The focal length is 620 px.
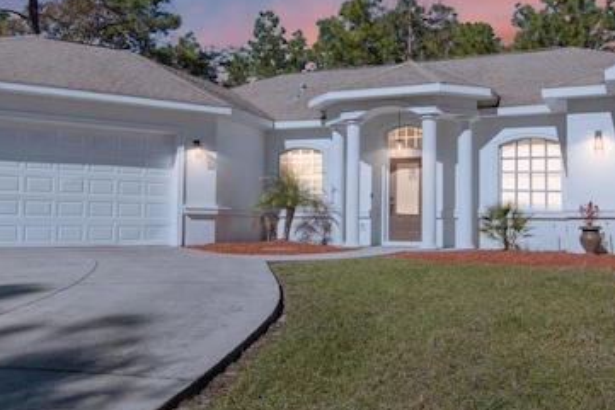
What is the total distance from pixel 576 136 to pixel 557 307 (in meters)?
7.38

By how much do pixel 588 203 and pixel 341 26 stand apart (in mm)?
22320

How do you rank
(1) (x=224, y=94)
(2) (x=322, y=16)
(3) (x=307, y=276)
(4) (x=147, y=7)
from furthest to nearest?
(2) (x=322, y=16), (4) (x=147, y=7), (1) (x=224, y=94), (3) (x=307, y=276)

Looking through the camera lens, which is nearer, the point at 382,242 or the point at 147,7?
the point at 382,242

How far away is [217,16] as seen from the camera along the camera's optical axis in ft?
86.7

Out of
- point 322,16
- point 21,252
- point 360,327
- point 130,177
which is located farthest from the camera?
point 322,16

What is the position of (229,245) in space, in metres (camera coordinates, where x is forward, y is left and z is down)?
(13.46, 1.67, 0.88)

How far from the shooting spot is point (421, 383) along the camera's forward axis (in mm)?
4290

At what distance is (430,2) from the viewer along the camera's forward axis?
2944cm

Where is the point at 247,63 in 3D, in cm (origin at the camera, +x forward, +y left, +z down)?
(3585, 336, -807)

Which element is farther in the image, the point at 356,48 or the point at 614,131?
the point at 356,48

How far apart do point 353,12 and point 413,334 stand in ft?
93.1

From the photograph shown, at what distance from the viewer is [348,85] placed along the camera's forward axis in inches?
555

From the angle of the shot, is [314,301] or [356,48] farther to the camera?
[356,48]

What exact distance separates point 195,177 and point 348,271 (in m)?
5.93

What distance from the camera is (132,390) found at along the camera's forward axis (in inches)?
161

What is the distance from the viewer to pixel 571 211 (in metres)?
12.7

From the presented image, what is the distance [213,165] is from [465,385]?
411 inches

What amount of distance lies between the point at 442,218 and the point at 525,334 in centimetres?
866

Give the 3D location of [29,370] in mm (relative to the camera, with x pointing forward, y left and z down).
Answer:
(4488, 1955, 1169)

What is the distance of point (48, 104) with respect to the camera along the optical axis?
12647mm

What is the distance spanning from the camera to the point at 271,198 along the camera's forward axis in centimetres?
1468

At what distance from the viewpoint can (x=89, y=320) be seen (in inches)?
227
